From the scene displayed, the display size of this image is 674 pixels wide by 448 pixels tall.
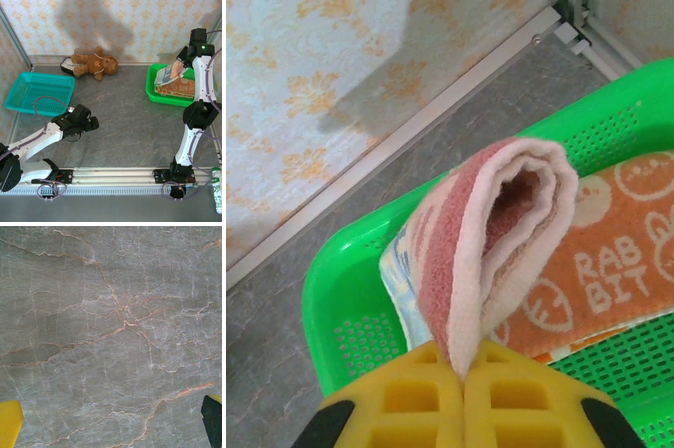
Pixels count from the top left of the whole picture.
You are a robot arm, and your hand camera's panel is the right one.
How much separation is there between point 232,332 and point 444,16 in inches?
16.70

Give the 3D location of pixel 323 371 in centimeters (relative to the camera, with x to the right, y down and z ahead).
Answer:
(-9.8, 11.4, 28.6)

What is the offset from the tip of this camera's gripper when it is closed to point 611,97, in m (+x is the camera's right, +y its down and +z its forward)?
(0.108, -0.123, 0.155)

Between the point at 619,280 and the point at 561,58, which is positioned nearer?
the point at 619,280

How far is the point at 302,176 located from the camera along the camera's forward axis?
41.2 cm

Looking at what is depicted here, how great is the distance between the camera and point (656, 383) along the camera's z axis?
0.29m

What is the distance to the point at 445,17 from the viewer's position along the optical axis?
0.34m

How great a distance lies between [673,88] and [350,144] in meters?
0.32

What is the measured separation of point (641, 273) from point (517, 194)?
0.727 feet

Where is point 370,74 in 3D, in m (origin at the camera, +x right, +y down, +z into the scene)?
(-0.076, -0.143, 0.351)

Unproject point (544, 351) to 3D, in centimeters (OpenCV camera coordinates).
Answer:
(7.8, 10.4, 29.5)

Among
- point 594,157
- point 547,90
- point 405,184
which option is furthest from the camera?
point 405,184

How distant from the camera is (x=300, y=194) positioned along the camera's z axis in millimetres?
436

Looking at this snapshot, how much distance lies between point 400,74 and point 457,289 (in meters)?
0.34

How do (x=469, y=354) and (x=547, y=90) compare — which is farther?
(x=547, y=90)

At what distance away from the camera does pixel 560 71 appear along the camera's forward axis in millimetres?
366

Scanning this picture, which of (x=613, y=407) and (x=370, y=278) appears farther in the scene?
(x=370, y=278)

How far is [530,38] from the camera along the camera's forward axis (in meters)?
0.40

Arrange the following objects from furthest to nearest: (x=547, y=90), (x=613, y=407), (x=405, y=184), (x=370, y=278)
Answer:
(x=405, y=184) → (x=547, y=90) → (x=370, y=278) → (x=613, y=407)

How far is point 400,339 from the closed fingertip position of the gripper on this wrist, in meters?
0.27

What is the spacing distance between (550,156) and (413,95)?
337 millimetres

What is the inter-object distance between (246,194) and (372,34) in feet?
0.69

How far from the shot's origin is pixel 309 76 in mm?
316

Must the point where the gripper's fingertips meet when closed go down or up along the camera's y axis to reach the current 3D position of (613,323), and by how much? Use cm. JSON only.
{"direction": "down", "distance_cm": 4.2}

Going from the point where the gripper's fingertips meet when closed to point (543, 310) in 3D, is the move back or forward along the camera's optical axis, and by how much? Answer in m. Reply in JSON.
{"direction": "forward", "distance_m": 0.203}

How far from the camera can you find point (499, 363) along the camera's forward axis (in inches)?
3.02

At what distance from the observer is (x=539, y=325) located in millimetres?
296
